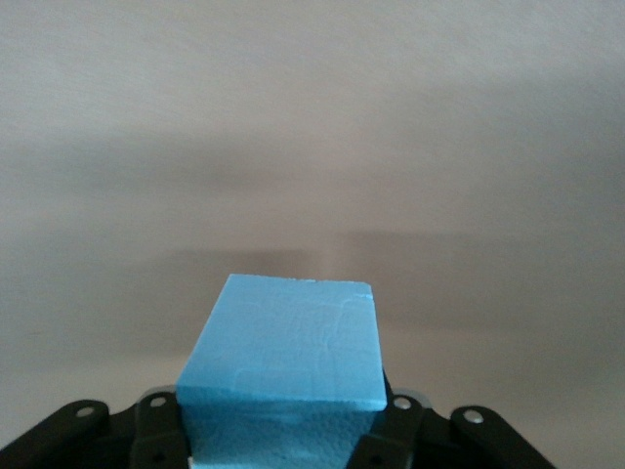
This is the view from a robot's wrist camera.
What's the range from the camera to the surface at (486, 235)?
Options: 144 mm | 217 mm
217 mm
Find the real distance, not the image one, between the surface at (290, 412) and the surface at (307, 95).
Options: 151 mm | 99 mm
151 mm
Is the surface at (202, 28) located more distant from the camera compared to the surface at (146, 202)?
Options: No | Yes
No
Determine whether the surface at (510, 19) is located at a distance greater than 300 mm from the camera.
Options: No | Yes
No
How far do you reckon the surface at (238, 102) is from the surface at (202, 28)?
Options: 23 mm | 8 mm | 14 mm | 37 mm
37 mm
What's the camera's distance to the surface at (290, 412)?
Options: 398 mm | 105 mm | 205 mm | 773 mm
105 mm
